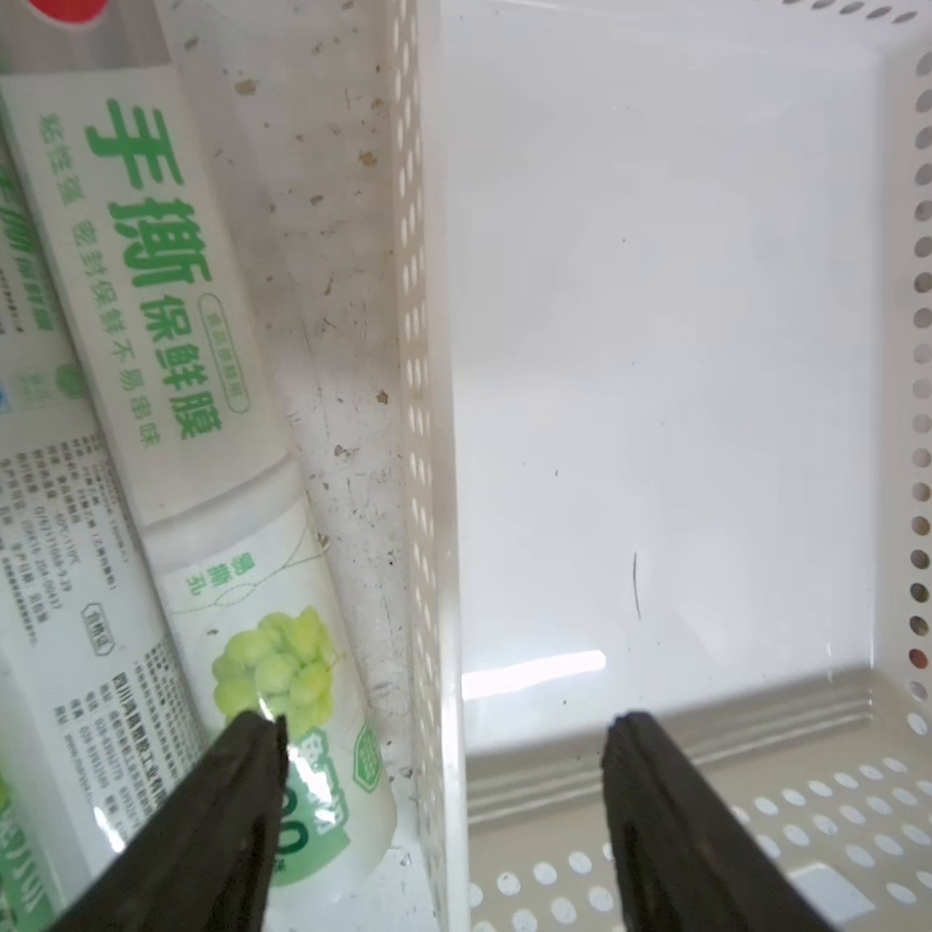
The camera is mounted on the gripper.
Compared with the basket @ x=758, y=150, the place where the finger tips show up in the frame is lower.
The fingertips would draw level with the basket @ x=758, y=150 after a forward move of 21.3 cm.
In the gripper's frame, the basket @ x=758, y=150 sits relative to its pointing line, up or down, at 7.2 cm up.
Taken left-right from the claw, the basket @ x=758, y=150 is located 13.8 cm right.
